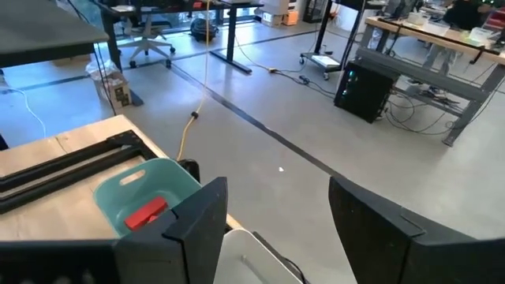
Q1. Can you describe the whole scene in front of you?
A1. My dark gripper fingers reach in from the bottom of the view, near a light tabletop holding a teal bin with a red object in it. Beyond the table is a smooth grey floor with a dark line and some cables running across it. Desks, an office chair and other equipment stand farther back in the room.

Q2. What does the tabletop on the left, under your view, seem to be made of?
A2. It seems to be made of light-coloured wood.

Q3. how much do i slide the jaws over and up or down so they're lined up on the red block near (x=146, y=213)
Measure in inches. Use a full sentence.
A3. Lining up the fingers on the red block near (x=146, y=213) means moving them 8.5 in to the left and 9.1 in down.

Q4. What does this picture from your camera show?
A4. It shows an office or lab-like room with desks and cables, seen past two dark gripper fingers and the corner of a table with containers by it.

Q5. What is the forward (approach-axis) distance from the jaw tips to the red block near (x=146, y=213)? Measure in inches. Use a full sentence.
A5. Depth-wise, along the approach, the red block near (x=146, y=213) lies in front of the fingers by 11.7 in.

